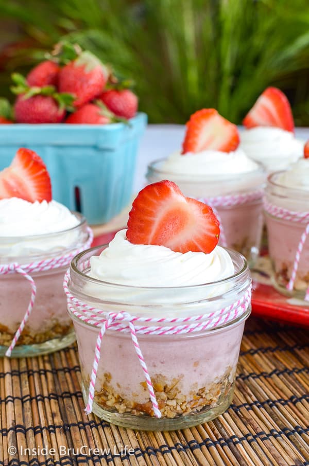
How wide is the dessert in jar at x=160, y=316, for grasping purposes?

Approx. 6.8 cm

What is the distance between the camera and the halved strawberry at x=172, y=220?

Approx. 34.4 cm

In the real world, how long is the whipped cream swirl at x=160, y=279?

Approx. 5.6 cm

